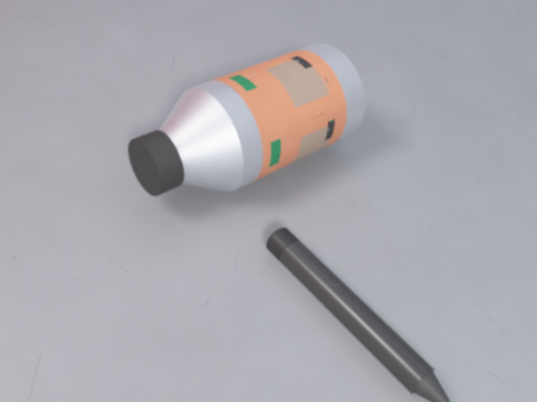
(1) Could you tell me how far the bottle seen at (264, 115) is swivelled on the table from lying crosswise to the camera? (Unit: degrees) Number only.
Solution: 40
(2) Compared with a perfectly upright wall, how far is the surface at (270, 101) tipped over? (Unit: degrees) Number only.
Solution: 60
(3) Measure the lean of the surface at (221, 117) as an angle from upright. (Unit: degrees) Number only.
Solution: 50
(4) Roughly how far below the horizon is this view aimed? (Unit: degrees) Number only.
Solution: 44
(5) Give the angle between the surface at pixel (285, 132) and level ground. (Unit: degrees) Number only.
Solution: 66
